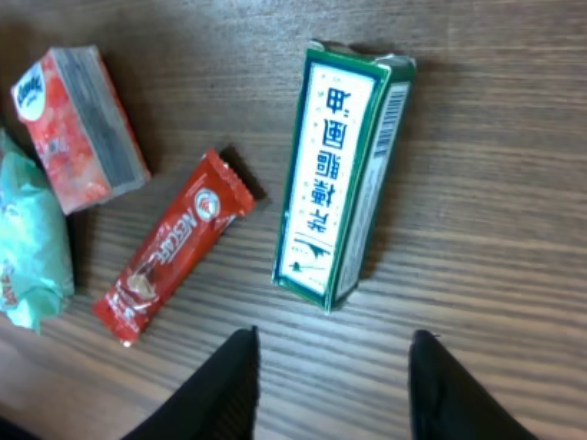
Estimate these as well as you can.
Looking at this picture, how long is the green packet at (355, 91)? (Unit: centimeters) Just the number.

9.2

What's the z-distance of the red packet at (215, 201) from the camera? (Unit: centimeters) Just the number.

21.0

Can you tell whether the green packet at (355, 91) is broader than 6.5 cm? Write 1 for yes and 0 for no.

0

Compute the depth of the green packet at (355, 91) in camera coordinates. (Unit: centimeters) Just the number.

14.7

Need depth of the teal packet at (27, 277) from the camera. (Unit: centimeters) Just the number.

27.7

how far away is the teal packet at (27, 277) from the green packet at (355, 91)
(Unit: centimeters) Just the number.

24.6

